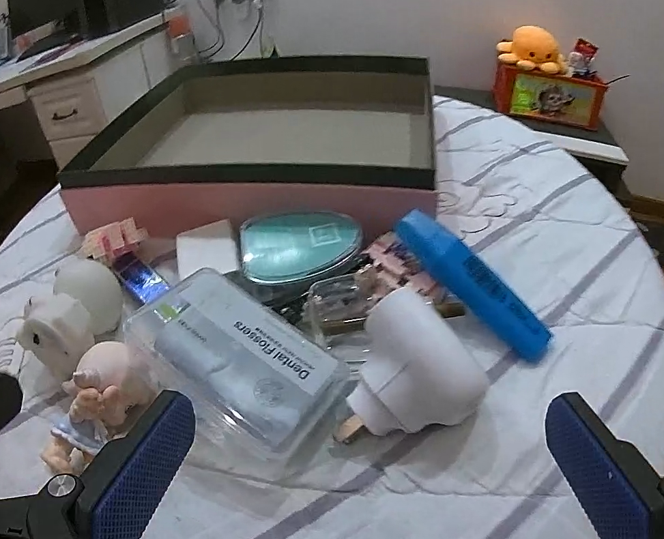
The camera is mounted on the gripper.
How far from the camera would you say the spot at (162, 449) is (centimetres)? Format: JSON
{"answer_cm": 9.0}
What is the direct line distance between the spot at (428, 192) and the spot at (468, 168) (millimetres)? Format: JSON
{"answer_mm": 120}
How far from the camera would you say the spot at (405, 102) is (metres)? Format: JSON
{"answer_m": 0.417}
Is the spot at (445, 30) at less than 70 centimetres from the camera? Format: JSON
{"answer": false}
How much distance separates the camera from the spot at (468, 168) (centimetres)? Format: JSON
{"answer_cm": 33.1}
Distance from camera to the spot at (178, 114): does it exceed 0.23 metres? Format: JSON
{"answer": true}
